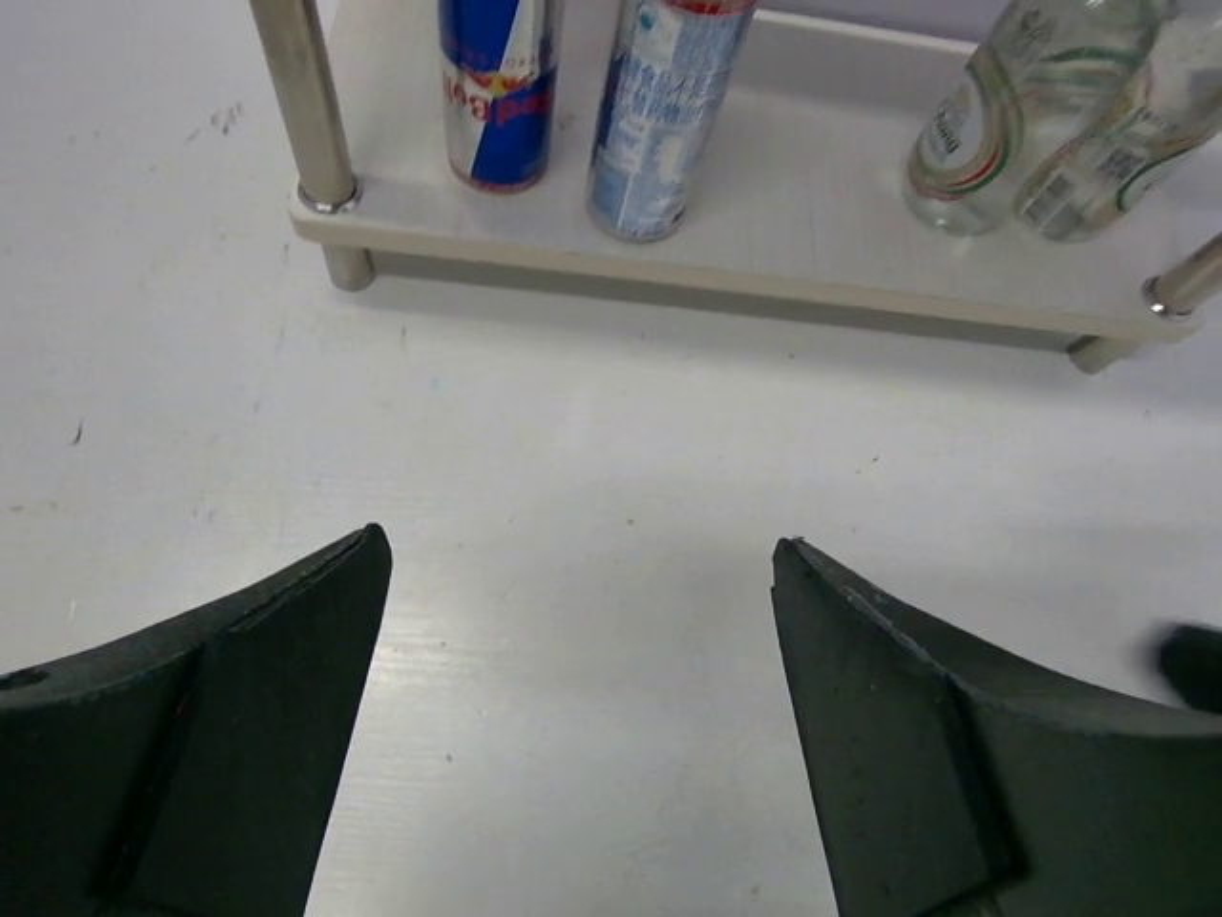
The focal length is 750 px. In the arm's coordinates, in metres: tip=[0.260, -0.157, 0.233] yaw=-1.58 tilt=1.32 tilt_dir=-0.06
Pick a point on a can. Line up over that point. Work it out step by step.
Can: at (676, 46)
Going straight down, the gripper lands at: (507, 697)
Gap right in the image ≈ 0.037 m
Gap up in the image ≈ 0.214 m
Image right, in the arm's axes = (cos(yaw), sin(yaw)) = (cos(-1.58), sin(-1.58)) = (-0.009, -1.000)
Image up, in the arm's axes = (-sin(yaw), cos(yaw)) = (1.000, -0.009)
Move = gap right × image right + gap up × image up = 0.037 × (-0.009, -1.000) + 0.214 × (1.000, -0.009) = (0.214, -0.039) m
New position = tip + move = (0.260, -0.157) + (0.214, -0.039) = (0.474, -0.196) m
Length of the move = √(0.214² + (-0.039)²) = 0.218 m
Already lined up (within 0.02 m)? 0.218 ≥ 0.02, so no
